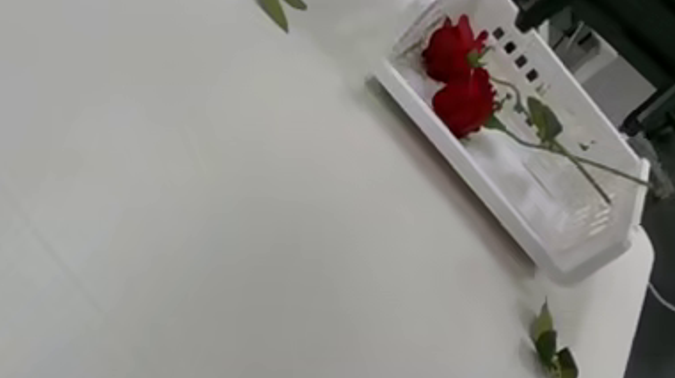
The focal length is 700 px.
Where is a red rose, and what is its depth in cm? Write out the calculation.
Position in the image: (464, 107)
Edges: (455, 80), (479, 129)
Size in the image = √((479 - 455)² + (129 - 80)²) = 55 px
True size ≈ 6.6 cm
Depth = focal length · true size / size in the image = 700 · 6.6 / 55 = 84.0 cm
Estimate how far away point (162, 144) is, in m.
0.532
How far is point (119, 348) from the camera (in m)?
0.424
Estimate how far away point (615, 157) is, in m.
0.988
